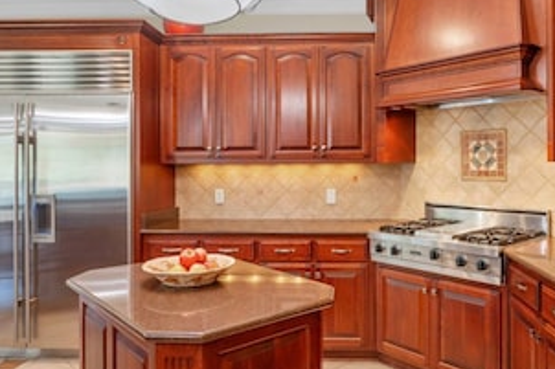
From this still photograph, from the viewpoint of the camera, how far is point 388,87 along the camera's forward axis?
10.8ft

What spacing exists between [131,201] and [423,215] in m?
2.16

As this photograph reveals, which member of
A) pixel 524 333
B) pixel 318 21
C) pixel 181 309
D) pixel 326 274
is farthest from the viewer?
pixel 318 21

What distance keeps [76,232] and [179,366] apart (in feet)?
8.08

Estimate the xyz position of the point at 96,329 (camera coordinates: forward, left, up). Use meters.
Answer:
(1.80, 0.62, -0.50)

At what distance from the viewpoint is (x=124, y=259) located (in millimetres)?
3559

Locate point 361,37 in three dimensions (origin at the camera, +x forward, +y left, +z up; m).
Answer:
(3.54, -0.65, 1.13)

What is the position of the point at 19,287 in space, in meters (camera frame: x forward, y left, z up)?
(3.68, 1.79, -0.71)

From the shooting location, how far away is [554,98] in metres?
2.38

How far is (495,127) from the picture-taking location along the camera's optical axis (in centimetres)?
310

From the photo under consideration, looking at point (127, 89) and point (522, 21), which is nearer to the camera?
point (522, 21)

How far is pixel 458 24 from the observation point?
9.14 feet

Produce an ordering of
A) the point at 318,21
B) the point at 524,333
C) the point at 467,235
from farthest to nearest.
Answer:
1. the point at 318,21
2. the point at 467,235
3. the point at 524,333

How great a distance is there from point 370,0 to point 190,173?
2.04m

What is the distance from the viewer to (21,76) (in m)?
3.57

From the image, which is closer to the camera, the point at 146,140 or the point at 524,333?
the point at 524,333

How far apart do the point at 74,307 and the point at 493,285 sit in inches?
113

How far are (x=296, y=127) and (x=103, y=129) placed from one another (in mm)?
1380

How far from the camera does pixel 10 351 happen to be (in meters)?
3.78

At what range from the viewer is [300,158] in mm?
3709

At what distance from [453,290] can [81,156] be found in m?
2.66

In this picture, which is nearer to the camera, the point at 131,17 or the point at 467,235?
the point at 467,235

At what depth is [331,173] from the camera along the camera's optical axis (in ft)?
12.8
